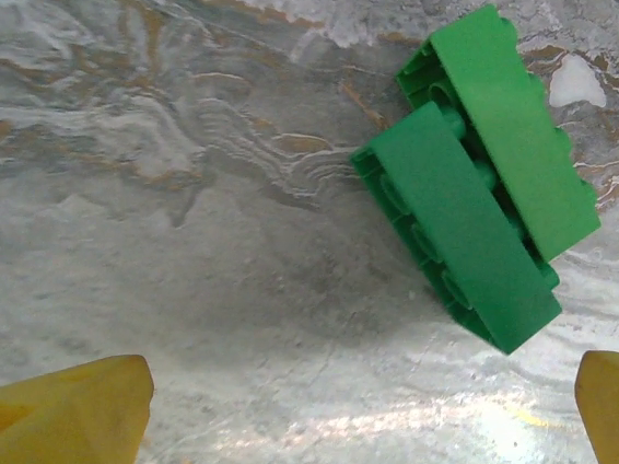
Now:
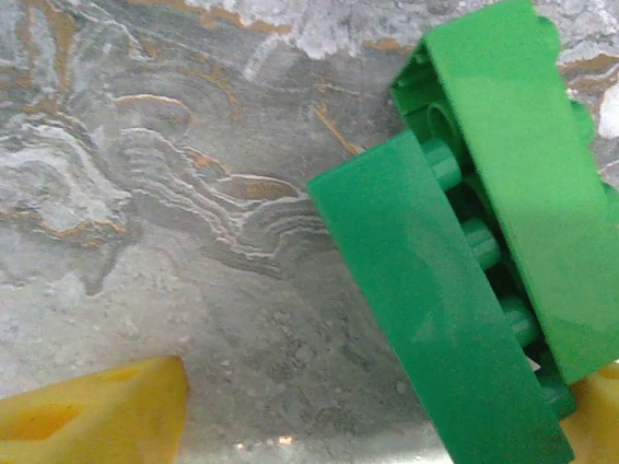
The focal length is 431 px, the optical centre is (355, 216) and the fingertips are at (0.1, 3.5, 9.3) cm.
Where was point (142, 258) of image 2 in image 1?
[215, 198]
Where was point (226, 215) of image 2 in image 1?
[278, 164]
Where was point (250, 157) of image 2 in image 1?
[296, 120]
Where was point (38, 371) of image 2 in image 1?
[136, 287]
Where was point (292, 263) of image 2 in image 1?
[329, 200]
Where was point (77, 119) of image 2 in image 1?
[163, 92]
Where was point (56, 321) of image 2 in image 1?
[149, 247]
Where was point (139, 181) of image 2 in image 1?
[212, 138]
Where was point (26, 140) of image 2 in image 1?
[125, 107]
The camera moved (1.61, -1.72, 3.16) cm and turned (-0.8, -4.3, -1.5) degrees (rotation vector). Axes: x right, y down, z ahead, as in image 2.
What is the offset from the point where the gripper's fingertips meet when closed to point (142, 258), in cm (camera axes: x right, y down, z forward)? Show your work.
Same point in image 1: (215, 198)
Lens distortion: small
With the camera's turn undone = (215, 198) rotated by (0.8, 4.3, 1.5) degrees = (250, 189)
Disparity in x = 250 - 142 = 108 px
Pixels from centre = 250 - 355 = -105 px
Depth = (focal length * move right - pixels from centre * move ahead) / disparity = (431 * 1.61 - (-105) * 3.16) / 108 = (693.91 - (-331.8)) / 108 = 1025.71 / 108 = 9.5 cm
Right of the camera = (x - centre x) * depth / focal length = (142 - 355) * 9.5 / 431 = -4.7 cm
Down from the camera = (y - centre y) * depth / focal length = (258 - 216) * 9.5 / 431 = 0.9 cm
From the fingertips = (right, down, depth) - fingertips = (-4.7, 0.9, 9.5) - (0.1, 3.5, 9.3) = (-4.8, -2.6, 0.2) cm
Is that point where the fingertips would close? no
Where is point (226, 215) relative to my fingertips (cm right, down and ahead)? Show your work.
Same point in image 1: (278, 164)
Lens distortion: small
With the camera's turn undone = (278, 164) rotated by (0.8, 4.3, 1.5) degrees = (312, 157)
Disparity in x = 312 - 226 = 86 px
Pixels from centre = 312 - 355 = -43 px
Depth = (focal length * move right - pixels from centre * move ahead) / disparity = (431 * 1.61 - (-43) * 3.16) / 86 = (693.91 - (-135.88)) / 86 = 829.79 / 86 = 9.6 cm
Right of the camera = (x - centre x) * depth / focal length = (226 - 355) * 9.6 / 431 = -2.9 cm
Down from the camera = (y - centre y) * depth / focal length = (215 - 216) * 9.6 / 431 = 0.0 cm
From the fingertips = (right, down, depth) - fingertips = (-2.9, 0.0, 9.6) - (0.1, 3.5, 9.3) = (-3.0, -3.5, 0.3) cm
Is that point where the fingertips would close? no
